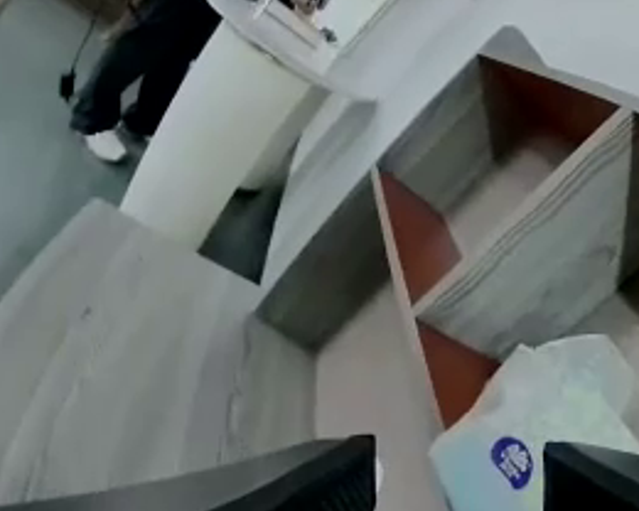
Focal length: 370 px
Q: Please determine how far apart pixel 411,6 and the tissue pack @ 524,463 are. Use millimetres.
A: About 2784 millimetres apart.
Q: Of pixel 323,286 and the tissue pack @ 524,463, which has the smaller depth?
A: The tissue pack @ 524,463, I think.
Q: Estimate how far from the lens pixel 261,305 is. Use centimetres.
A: The camera is 67.1 centimetres from pixel 261,305.
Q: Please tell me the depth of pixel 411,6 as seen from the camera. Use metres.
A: Pixel 411,6 sits about 2.205 metres away.
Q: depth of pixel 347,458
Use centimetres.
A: Roughly 8.6 centimetres from the viewpoint.
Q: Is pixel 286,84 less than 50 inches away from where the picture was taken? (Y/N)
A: Y
